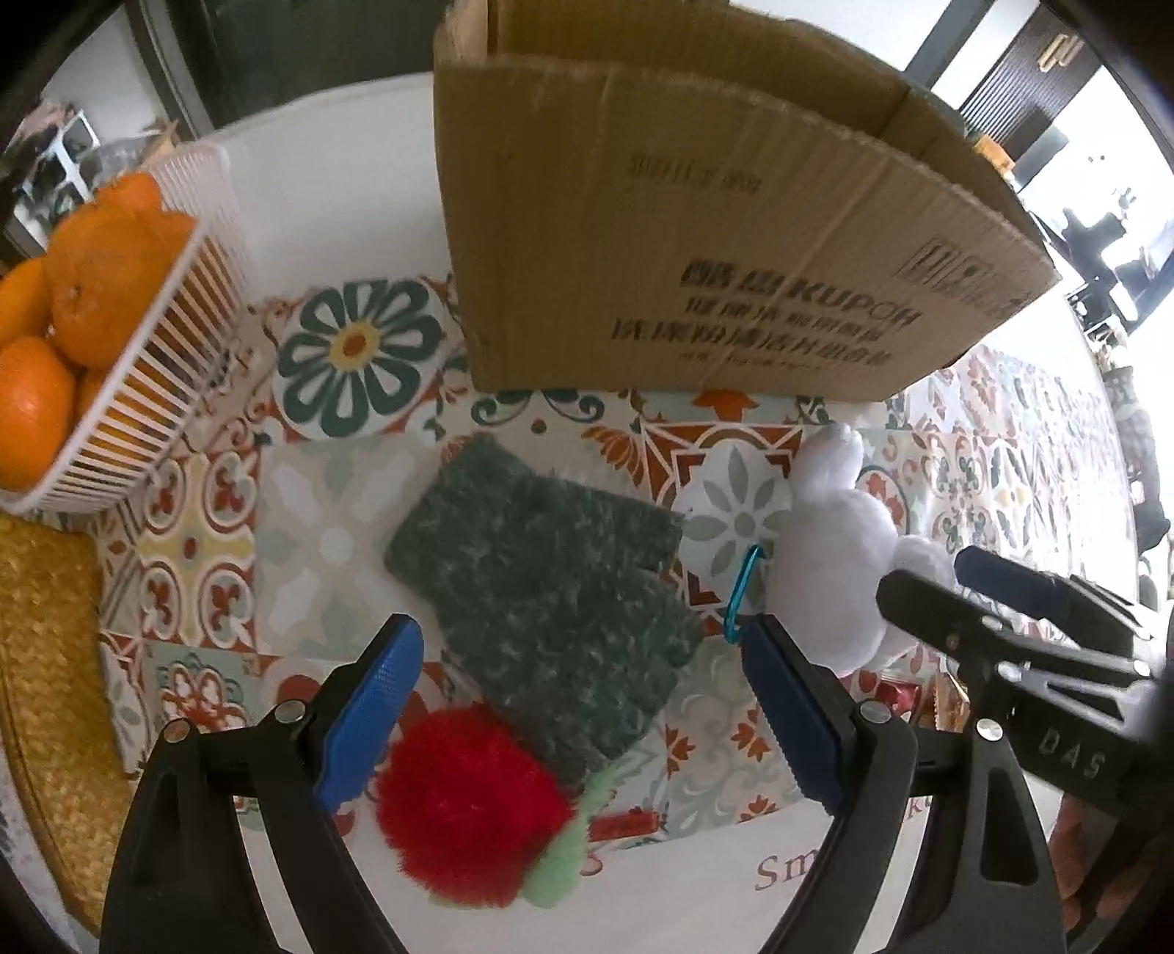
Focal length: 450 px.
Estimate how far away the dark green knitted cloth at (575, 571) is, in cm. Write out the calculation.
Physical span: about 9.1 cm
Endpoints: (467, 669), (650, 504)
Span in pixels = sqrt((650 - 467)^2 + (669 - 504)^2) = 246 px
Depth = focal length * physical span / span in pixels = 450 * 9.1 / 246 = 16.6 cm
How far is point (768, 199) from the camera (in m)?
0.087
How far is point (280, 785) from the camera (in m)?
0.049
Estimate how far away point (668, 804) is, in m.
0.170
